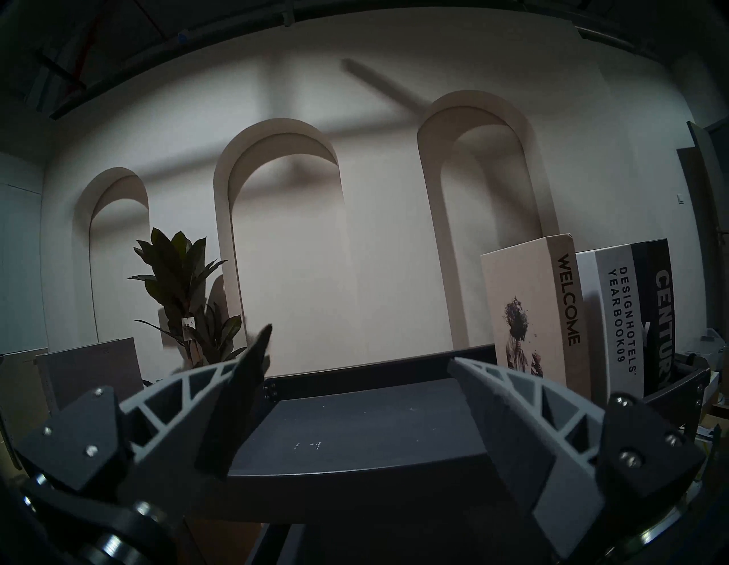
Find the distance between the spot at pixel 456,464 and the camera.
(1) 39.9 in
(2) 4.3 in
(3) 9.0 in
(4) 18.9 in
3
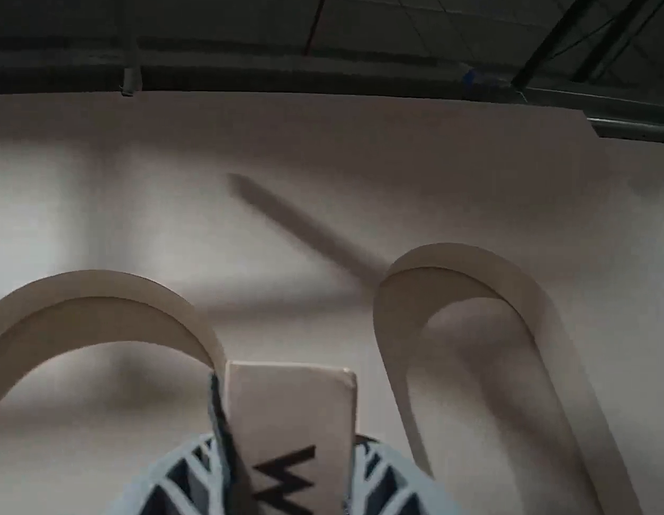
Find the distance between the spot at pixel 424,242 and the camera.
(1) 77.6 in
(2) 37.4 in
1
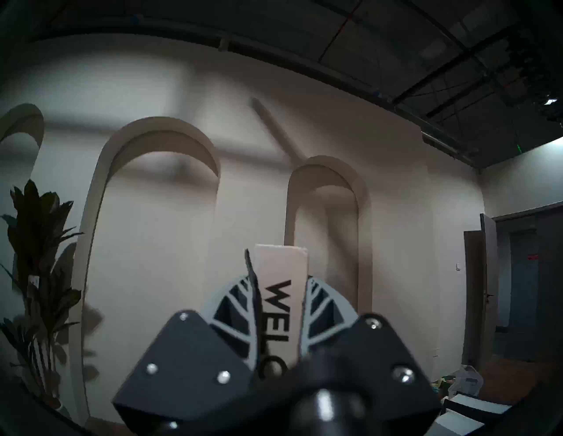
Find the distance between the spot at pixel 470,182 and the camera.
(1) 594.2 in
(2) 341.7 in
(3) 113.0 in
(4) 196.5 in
3
